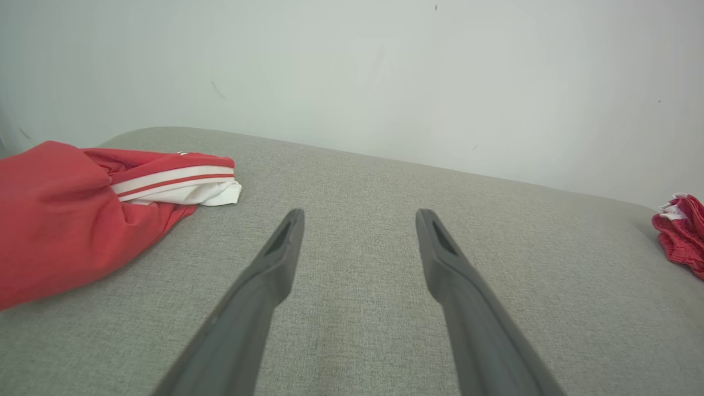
How far back from the lens is the point at x=406, y=178?
[A] 125mm
[B] 221mm
[C] 693mm
[D] 391mm
=> [D] 391mm
How far back from the lens is the point at x=428, y=350?
[A] 53mm
[B] 102mm
[C] 199mm
[D] 27mm
=> [C] 199mm
How far back from the lens is the point at x=267, y=287?
[A] 166mm
[B] 77mm
=> [B] 77mm
How far back from the lens is the point at x=473, y=115?
[A] 1241mm
[B] 581mm
[C] 849mm
=> [B] 581mm
How far back from the lens is the point at x=326, y=304?
[A] 211mm
[B] 551mm
[C] 891mm
[D] 341mm
=> [A] 211mm
